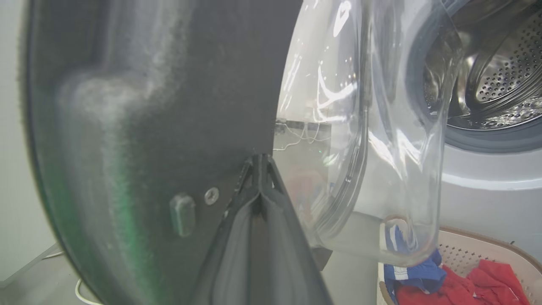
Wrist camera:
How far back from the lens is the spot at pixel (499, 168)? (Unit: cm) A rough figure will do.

roughly 41cm

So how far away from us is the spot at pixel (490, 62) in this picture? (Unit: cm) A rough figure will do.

roughly 60cm

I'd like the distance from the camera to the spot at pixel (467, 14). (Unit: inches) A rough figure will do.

roughly 22in

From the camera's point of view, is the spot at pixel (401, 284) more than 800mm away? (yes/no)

no

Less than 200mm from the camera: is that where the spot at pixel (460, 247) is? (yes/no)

no

